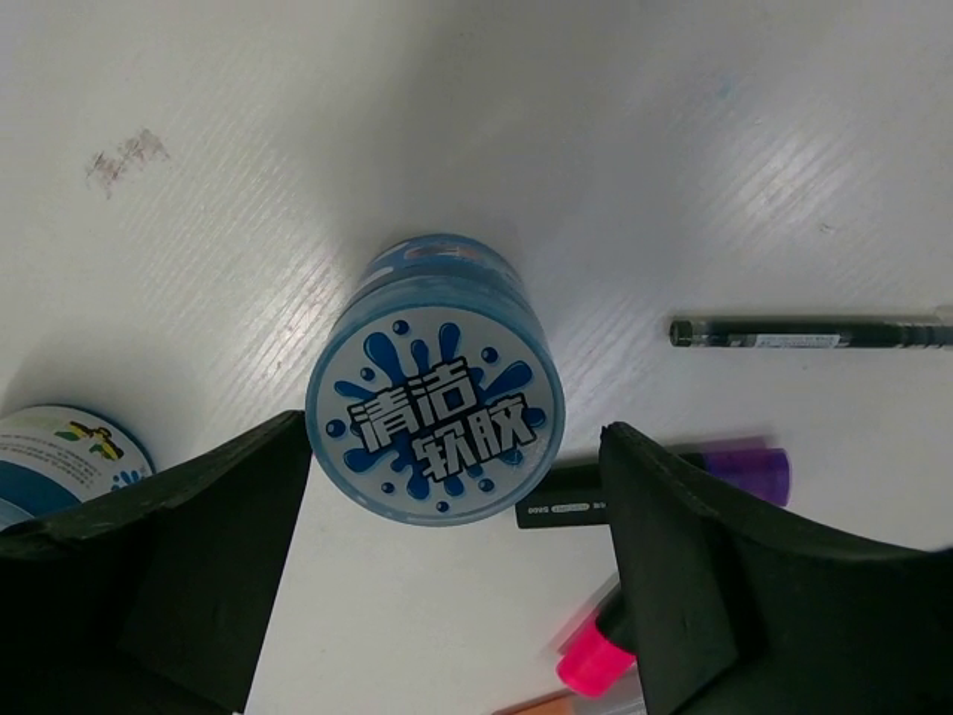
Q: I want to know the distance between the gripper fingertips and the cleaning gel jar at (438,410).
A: 8 mm.
